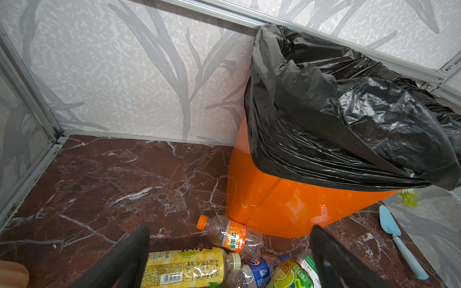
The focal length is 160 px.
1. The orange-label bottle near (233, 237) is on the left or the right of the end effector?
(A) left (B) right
B
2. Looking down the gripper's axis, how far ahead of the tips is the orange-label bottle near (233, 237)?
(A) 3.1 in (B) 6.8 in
B
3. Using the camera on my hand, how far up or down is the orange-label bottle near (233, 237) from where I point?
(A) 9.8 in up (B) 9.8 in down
B
